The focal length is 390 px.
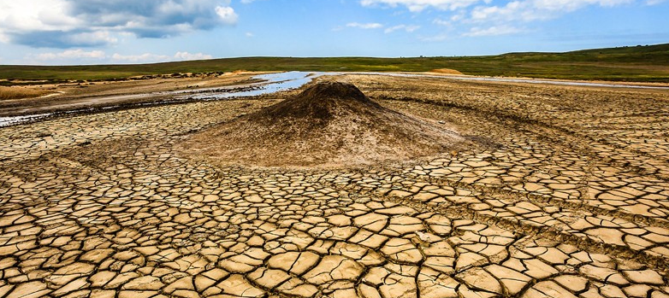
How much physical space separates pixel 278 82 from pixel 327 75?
21.2 feet

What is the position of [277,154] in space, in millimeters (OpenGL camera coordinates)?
(-1173, -121, -7869)

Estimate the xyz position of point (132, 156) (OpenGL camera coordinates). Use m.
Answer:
(-4.29, -0.16, -8.03)

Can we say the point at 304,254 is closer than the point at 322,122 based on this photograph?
Yes

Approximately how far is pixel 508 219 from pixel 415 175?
206 centimetres

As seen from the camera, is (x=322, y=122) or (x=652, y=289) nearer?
(x=652, y=289)

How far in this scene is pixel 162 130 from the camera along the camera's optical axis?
11.1 metres

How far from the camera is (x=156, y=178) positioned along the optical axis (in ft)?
21.2

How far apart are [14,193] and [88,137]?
16.6ft

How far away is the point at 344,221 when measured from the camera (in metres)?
4.62

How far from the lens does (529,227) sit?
14.5ft

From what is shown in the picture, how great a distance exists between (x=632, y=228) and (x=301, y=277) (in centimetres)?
367

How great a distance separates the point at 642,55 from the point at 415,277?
98.7 meters

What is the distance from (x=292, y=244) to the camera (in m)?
4.03

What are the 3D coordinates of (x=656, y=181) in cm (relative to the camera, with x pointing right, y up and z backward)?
(483, -49, -603)

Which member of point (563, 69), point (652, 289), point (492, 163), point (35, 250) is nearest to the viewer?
point (652, 289)

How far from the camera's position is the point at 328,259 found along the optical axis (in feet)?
12.2

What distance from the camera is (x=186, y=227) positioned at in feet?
14.7

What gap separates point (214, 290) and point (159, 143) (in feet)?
23.2

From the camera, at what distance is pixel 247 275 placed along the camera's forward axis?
3441 millimetres

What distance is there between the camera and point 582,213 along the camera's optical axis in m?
4.78

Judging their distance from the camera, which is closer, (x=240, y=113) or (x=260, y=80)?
(x=240, y=113)

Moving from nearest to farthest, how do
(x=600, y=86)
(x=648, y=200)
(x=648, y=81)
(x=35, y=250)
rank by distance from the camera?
(x=35, y=250) < (x=648, y=200) < (x=600, y=86) < (x=648, y=81)
